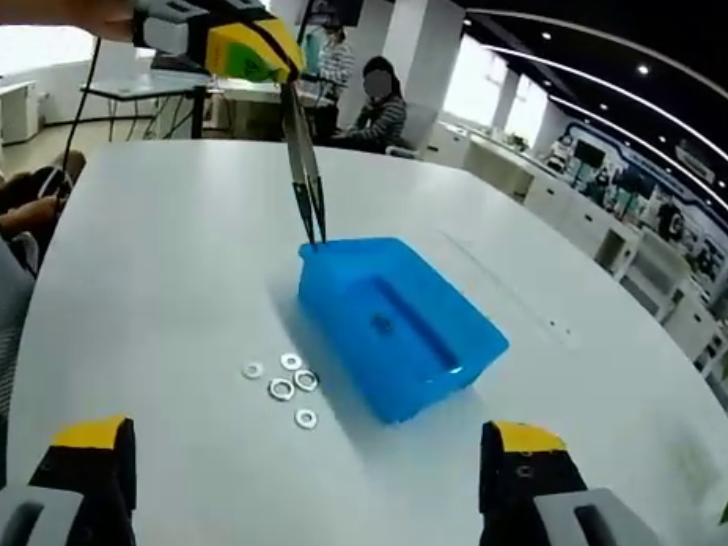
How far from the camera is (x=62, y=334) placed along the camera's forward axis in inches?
6.77

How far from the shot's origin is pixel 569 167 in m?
4.36

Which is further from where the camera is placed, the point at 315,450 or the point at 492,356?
the point at 492,356

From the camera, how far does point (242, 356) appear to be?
0.23 meters

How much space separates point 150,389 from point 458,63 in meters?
5.59

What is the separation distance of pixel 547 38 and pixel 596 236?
3.43 metres

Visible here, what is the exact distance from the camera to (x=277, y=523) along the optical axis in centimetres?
14.0

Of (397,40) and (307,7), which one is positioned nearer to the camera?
(307,7)

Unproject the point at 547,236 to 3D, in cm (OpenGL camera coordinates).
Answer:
(51.8, 9.9, -82.4)

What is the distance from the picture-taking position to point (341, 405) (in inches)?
8.84

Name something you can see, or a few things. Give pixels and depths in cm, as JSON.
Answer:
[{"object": "container", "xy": [392, 384], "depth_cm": 21.1}, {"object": "washers", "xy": [282, 386], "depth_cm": 22.0}, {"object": "tweezers", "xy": [305, 181], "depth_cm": 17.7}]

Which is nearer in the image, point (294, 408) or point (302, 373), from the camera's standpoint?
point (294, 408)

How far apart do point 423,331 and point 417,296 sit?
0.121ft

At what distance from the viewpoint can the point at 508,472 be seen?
0.08 m

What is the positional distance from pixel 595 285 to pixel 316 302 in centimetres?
69.5

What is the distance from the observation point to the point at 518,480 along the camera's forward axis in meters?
0.07

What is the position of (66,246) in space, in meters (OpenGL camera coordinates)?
(-0.309, 0.030, -0.245)

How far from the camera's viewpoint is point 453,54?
382.0 centimetres
